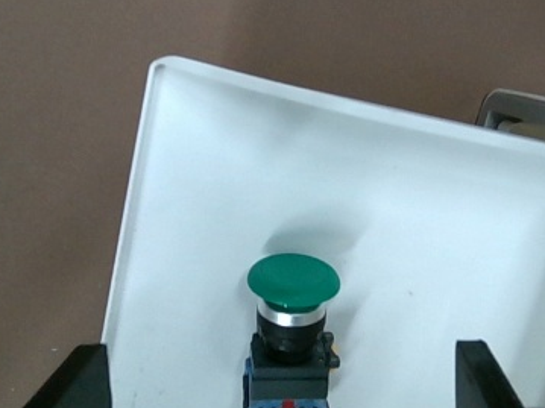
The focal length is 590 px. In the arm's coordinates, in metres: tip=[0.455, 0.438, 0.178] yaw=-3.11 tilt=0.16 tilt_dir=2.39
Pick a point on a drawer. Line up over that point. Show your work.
Drawer: at (141, 213)
Where the gripper would land: (269, 226)
Error right in the picture: about -0.053 m
Error up in the picture: about 0.011 m
Picture right, in the arm's axes = (cos(yaw), sin(yaw)) = (cos(-3.11), sin(-3.11)) = (-1.000, -0.032)
Picture up, in the arm's axes = (-sin(yaw), cos(yaw)) = (0.032, -1.000)
Move = error right * picture right + error up * picture up = -0.053 * (-1.000, -0.032) + 0.011 * (0.032, -1.000) = (0.053, -0.009) m
Target = tip + move = (0.455, 0.438) + (0.053, -0.009) = (0.508, 0.429) m
Length of the move = sqrt(0.053^2 + (-0.009)^2) = 0.054 m
Lined up already (within 0.02 m)? 0.054 >= 0.02, so no
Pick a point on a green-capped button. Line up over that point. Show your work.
Green-capped button: at (292, 284)
Where the gripper would land: (269, 226)
Error right in the picture: about 0.008 m
Error up in the picture: about -0.015 m
Picture right, in the arm's axes = (cos(yaw), sin(yaw)) = (cos(-3.11), sin(-3.11)) = (-1.000, -0.032)
Picture up, in the arm's axes = (-sin(yaw), cos(yaw)) = (0.032, -1.000)
Move = error right * picture right + error up * picture up = 0.008 * (-1.000, -0.032) + (-0.015) * (0.032, -1.000) = (-0.008, 0.015) m
Target = tip + move = (0.455, 0.438) + (-0.008, 0.015) = (0.447, 0.453) m
Length of the move = sqrt((-0.008)^2 + 0.015^2) = 0.017 m
Lined up already (within 0.02 m)? 0.017 < 0.02, so yes
